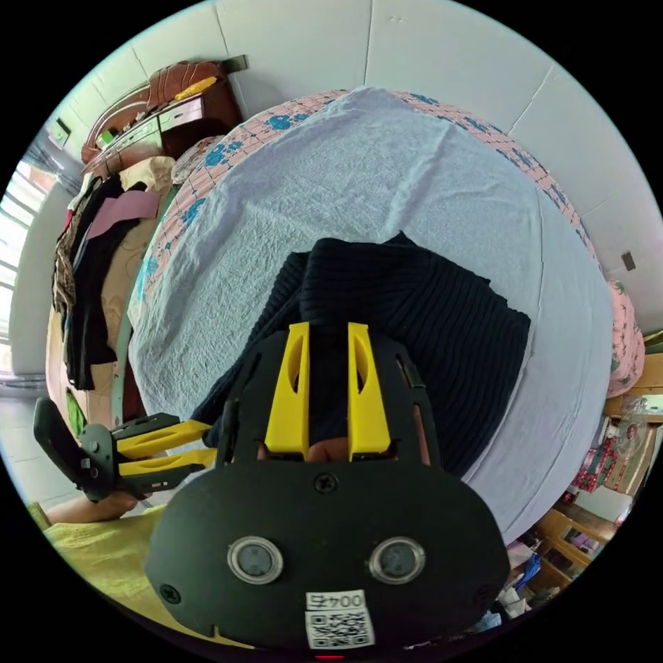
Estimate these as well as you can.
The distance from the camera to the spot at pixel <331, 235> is 250 millimeters.
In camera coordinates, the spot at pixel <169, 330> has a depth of 243 millimeters.
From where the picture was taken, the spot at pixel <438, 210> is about 259 millimeters away.
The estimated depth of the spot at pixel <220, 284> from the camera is 252 millimeters.
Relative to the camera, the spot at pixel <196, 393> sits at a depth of 236 millimeters.
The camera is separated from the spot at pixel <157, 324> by 239 millimeters.
